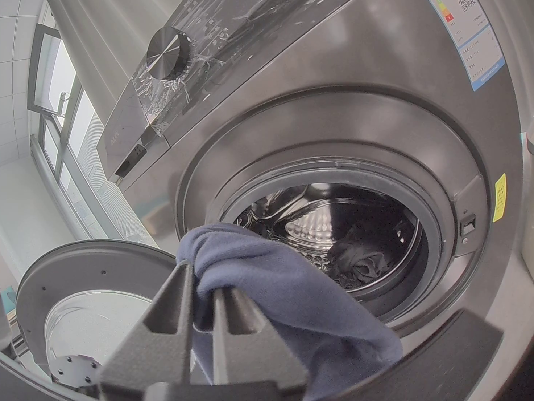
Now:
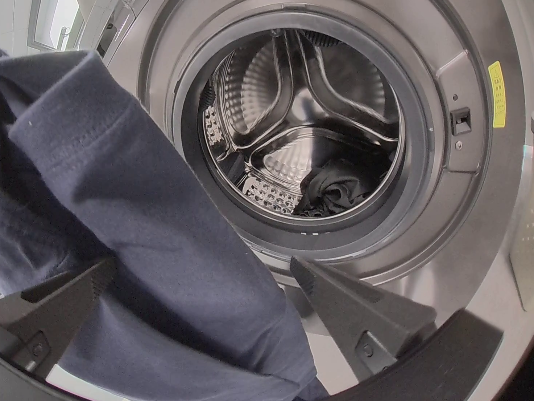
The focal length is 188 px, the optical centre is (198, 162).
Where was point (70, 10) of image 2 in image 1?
[67, 76]
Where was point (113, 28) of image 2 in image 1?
[145, 150]
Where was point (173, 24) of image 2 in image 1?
[216, 160]
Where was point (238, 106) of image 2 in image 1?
hidden
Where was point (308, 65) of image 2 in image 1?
hidden
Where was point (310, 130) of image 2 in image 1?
[327, 201]
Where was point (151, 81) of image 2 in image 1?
[191, 203]
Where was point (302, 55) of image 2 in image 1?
hidden
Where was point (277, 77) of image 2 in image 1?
hidden
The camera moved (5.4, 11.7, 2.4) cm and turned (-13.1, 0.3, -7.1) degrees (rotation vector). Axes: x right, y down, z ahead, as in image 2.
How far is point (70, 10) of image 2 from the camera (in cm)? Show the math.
Same point in image 1: (67, 76)
Lens distortion: too large to triangulate
Depth ≈ 140.2 cm
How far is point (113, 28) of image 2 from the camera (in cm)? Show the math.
Same point in image 1: (145, 150)
Lens distortion: too large to triangulate
Depth ≈ 24.2 cm
